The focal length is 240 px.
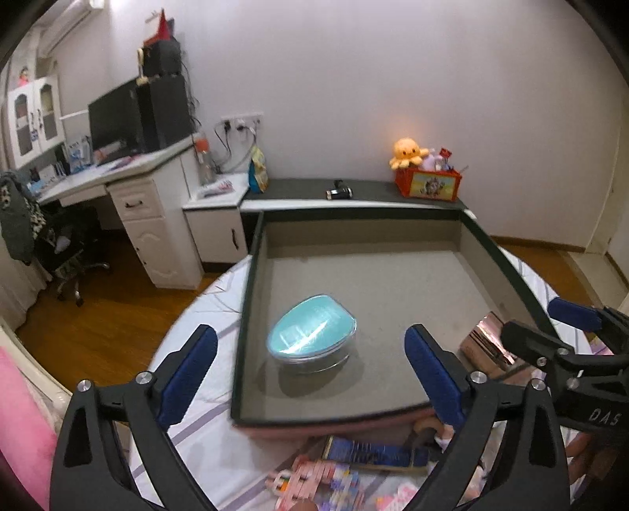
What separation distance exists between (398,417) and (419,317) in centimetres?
12.7

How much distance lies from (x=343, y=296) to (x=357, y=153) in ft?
3.869

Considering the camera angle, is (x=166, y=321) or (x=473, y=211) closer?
(x=166, y=321)

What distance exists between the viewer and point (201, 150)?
1117 millimetres

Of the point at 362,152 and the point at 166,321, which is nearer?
the point at 166,321

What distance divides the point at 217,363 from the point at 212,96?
1370mm

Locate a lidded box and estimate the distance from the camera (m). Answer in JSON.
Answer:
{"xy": [313, 334], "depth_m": 0.175}

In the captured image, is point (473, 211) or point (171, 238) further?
point (473, 211)

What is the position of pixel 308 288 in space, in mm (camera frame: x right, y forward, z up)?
(0, 262, -32)

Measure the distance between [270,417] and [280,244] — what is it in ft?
0.674

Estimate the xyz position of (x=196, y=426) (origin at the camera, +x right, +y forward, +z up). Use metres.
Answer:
(-0.090, 0.144, -0.134)

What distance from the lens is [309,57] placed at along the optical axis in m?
0.903

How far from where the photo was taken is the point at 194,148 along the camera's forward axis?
1.102 meters

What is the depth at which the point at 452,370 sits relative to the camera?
69 millimetres

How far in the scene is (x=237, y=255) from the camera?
4.086ft

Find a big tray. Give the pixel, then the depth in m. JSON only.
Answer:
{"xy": [252, 315], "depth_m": 0.196}

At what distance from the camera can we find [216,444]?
0.442 ft

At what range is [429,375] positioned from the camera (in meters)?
0.079

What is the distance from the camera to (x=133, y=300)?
3.780 feet
